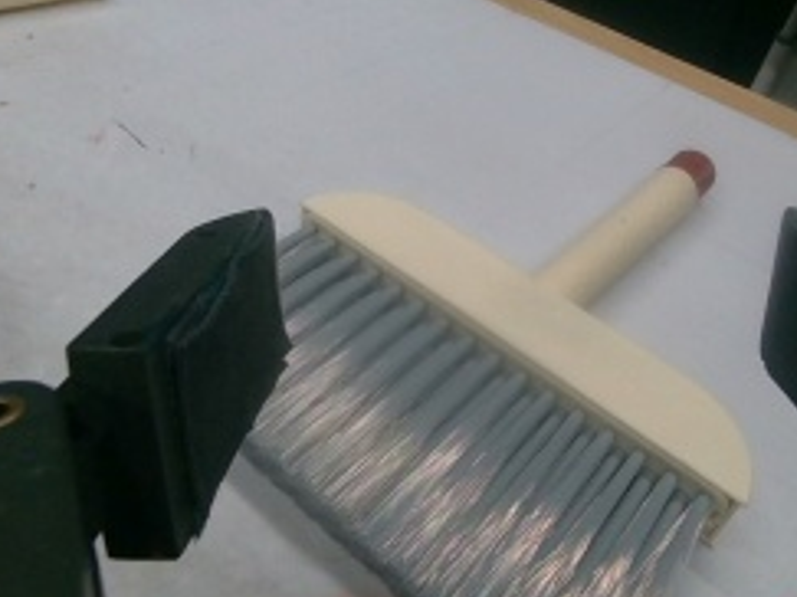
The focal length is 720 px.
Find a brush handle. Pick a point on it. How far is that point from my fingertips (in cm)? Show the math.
Where the fingertips would meet: pixel (524, 274), depth ≈ 11.2 cm
Brush handle: pixel (631, 227), depth ≈ 27.8 cm
Ahead = object depth - fingertip depth = 27.8 - 11.2 = 16.6 cm
Right of the fingertips ≈ 5.5 cm
Down from the fingertips ≈ -0.8 cm
Straight-line distance = sqrt(ahead^2 + right^2 + down^2) = sqrt(16.6^2 + 5.5^2 + (-0.8)^2) = 17.5 cm
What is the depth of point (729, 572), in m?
0.190
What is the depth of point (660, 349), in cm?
25.4
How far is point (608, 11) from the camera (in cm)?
200.6
